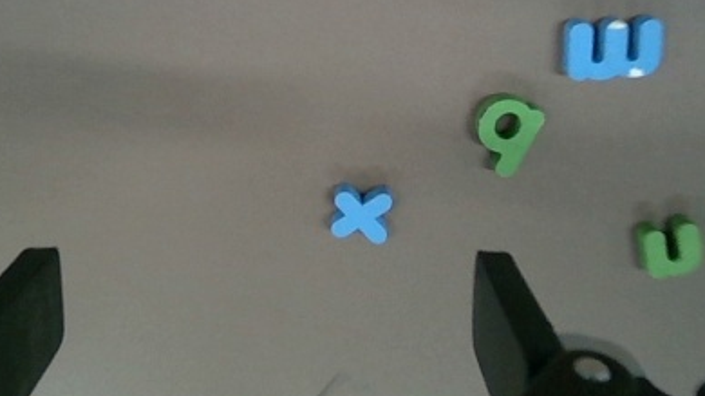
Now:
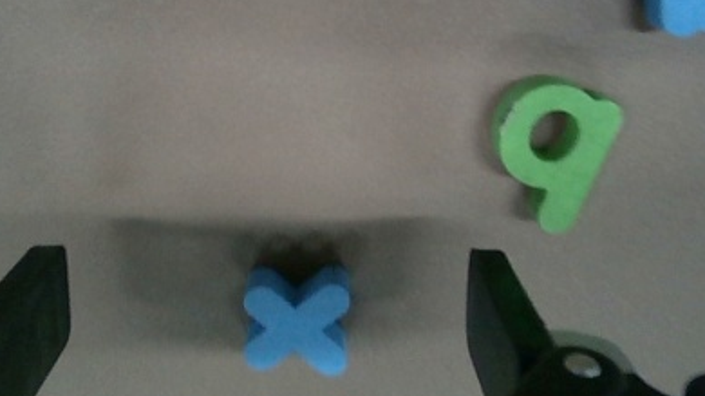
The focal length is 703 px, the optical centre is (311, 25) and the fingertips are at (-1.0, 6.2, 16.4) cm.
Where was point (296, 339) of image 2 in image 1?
[360, 222]
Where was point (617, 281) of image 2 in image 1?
[537, 207]
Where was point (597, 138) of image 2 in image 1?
[530, 129]
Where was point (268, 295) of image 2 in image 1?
[348, 197]
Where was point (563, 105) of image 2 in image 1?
[513, 110]
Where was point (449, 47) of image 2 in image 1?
[455, 73]
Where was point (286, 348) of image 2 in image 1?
[354, 227]
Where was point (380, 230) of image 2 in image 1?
[409, 168]
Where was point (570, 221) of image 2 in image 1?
[512, 172]
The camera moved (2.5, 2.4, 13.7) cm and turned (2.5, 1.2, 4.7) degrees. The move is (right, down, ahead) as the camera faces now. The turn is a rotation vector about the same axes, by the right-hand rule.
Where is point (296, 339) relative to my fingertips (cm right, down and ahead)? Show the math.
Same point in image 1: (360, 222)
Lens distortion: small
Corrected for the turn = (360, 222) rotated by (-2.5, -1.2, -4.7) degrees = (363, 251)
Parallax in y = 251 - 339 = -88 px
Pixels from centre = 251 - 25 = 226 px
Depth = (focal length * move down - pixels from centre * move ahead) / parallax = (703 * 2.4 - 226 * 13.7) / (-88) = (1687.2 - 3096.2) / (-88) = -1409 / (-88) = 16.0 cm
Right of the camera = (x - centre x) * depth / focal length = (296 - 311) * 16.0 / 703 = -0.3 cm
Down from the camera = (y - centre y) * depth / focal length = (339 - 25) * 16.0 / 703 = 7.1 cm
Offset = (right, down, depth) - fingertips = (-0.3, 7.1, 16.0) - (-1.0, 6.2, 16.4) = (0.7, 0.9, -0.4) cm
If I closed now, would that point be between the fingertips? yes
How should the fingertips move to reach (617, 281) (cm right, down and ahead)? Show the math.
Same point in image 1: (537, 207)
Lens distortion: small
Corrected for the turn = (537, 207) rotated by (-2.5, -1.2, -4.7) degrees = (539, 220)
Parallax in x = 539 - 617 = -78 px
Pixels from centre = 539 - 311 = 228 px
Depth = (focal length * move right - pixels from centre * move ahead) / parallax = (703 * 2.5 - 228 * 13.7) / (-78) = (1757.5 - 3123.6) / (-78) = -1366.1 / (-78) = 17.5 cm
Right of the camera = (x - centre x) * depth / focal length = (617 - 311) * 17.5 / 703 = 7.6 cm
Down from the camera = (y - centre y) * depth / focal length = (281 - 25) * 17.5 / 703 = 6.4 cm
Offset = (right, down, depth) - fingertips = (7.6, 6.4, 17.5) - (-1.0, 6.2, 16.4) = (8.6, 0.2, 1.1) cm
If I closed now, would that point be between the fingertips? no
